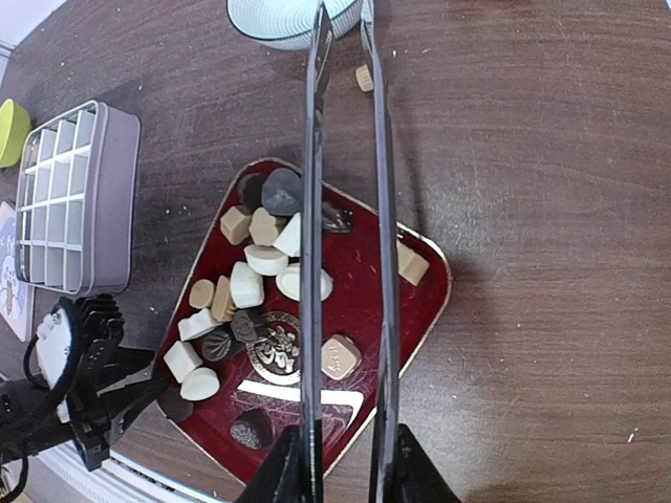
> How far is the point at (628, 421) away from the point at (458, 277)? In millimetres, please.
174 mm
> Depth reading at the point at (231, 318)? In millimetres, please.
248 mm
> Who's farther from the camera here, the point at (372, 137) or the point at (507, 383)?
the point at (372, 137)
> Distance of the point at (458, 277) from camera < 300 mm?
yes
